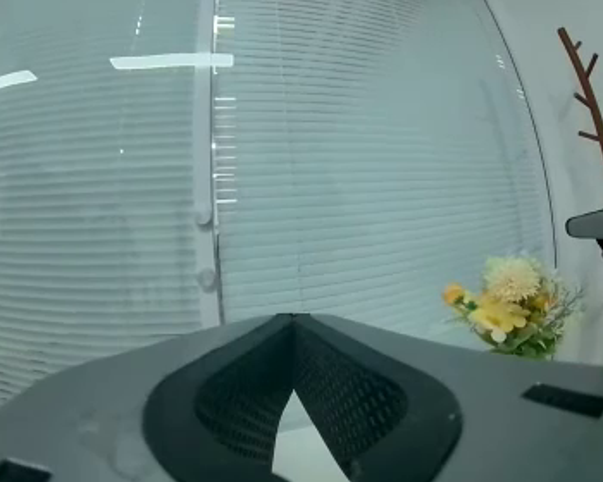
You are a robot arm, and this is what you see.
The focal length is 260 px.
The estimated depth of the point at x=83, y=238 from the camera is 0.36 meters.
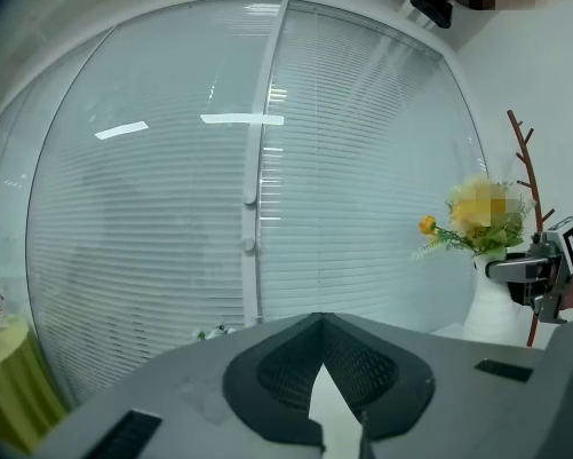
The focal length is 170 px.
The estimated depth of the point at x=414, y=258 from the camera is 0.43 meters.
